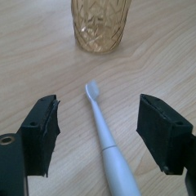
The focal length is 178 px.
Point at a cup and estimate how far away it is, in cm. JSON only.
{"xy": [100, 24], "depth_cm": 21.5}
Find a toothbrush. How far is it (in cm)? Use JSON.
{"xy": [103, 131], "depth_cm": 18.9}
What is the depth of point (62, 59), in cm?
25.7
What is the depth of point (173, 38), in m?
0.273
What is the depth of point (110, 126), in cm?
20.2
